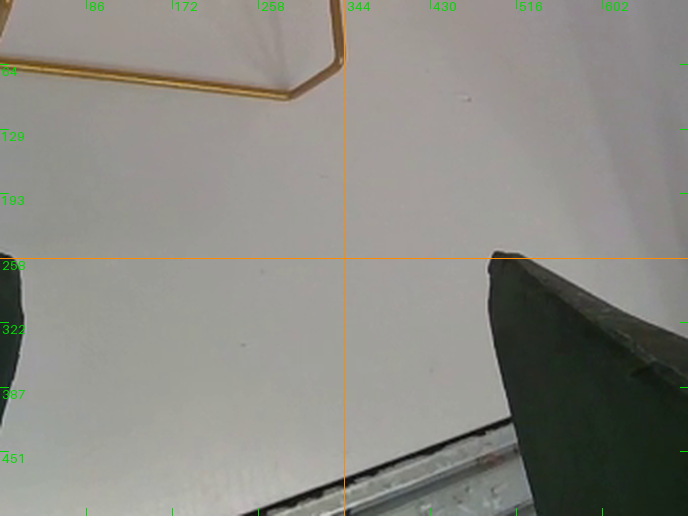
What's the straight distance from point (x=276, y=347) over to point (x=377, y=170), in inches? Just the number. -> 4.4
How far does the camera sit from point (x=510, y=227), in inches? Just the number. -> 18.3
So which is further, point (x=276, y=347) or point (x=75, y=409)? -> point (x=276, y=347)
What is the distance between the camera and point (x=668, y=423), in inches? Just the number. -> 3.6
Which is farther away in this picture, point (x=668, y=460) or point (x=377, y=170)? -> point (x=377, y=170)
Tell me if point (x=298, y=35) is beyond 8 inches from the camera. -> Yes.
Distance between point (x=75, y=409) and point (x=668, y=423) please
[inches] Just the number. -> 10.5
